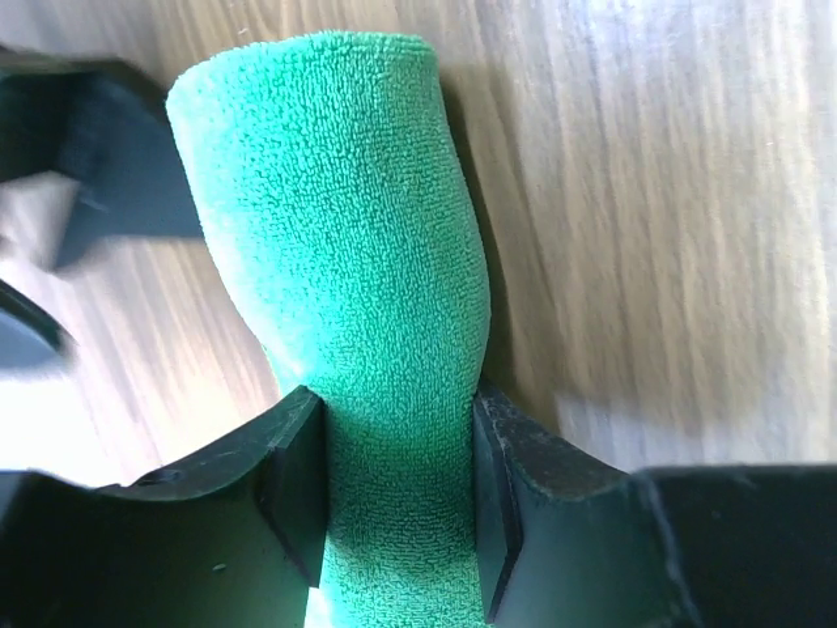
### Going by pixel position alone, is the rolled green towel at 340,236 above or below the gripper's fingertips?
above

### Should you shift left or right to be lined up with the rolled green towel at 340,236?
left

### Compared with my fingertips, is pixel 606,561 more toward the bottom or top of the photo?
bottom

